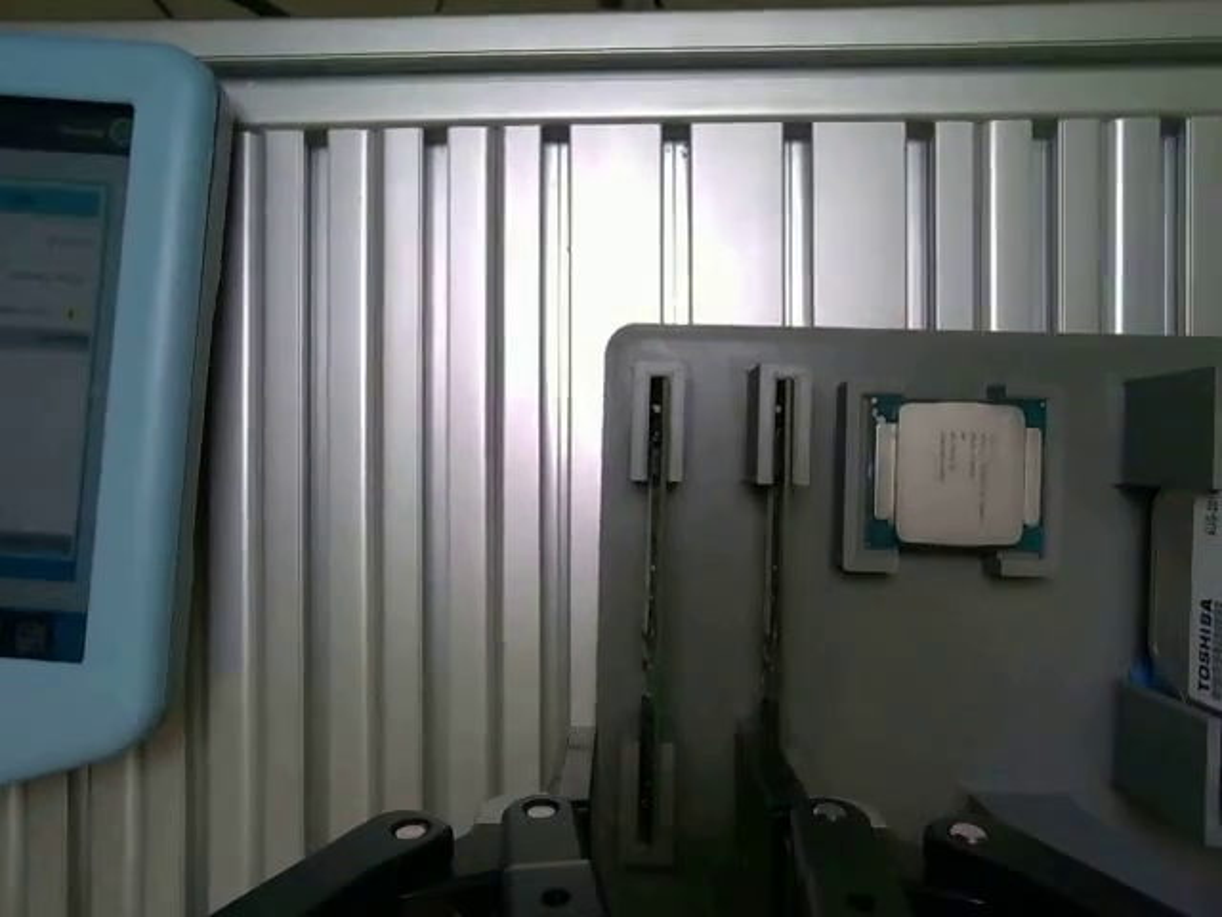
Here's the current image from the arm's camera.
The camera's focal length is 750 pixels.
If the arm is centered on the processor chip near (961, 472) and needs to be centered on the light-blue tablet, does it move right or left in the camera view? Left
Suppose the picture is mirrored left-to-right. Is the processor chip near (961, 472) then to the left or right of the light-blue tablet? Left
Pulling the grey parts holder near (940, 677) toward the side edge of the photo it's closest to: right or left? Right
